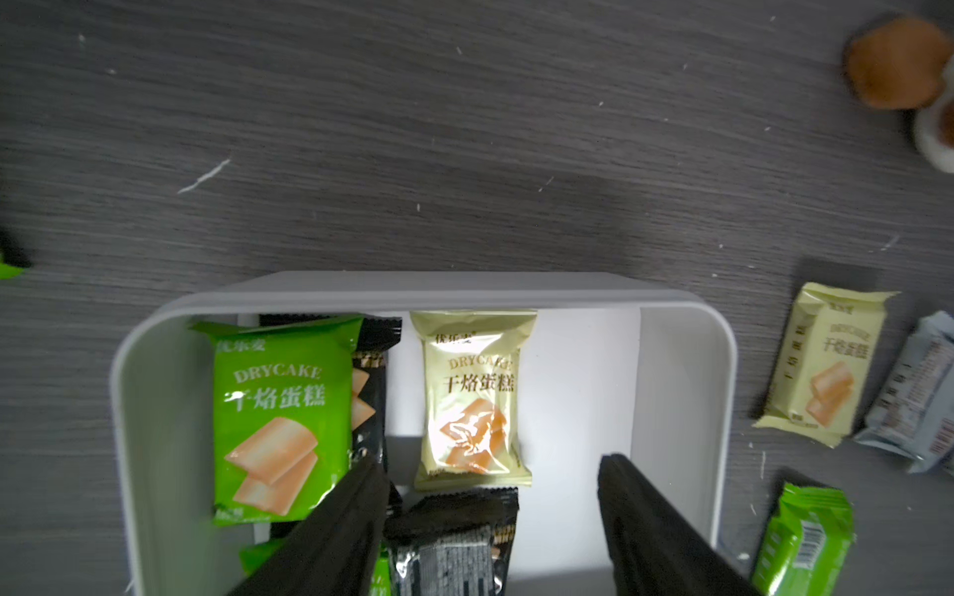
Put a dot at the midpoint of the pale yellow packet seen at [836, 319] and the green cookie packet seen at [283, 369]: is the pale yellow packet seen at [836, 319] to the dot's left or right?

right

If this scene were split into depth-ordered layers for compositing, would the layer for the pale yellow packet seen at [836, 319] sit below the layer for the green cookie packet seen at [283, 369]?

yes

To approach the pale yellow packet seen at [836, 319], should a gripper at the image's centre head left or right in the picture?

right

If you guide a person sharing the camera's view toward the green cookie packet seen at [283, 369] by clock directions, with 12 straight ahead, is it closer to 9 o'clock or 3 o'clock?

9 o'clock

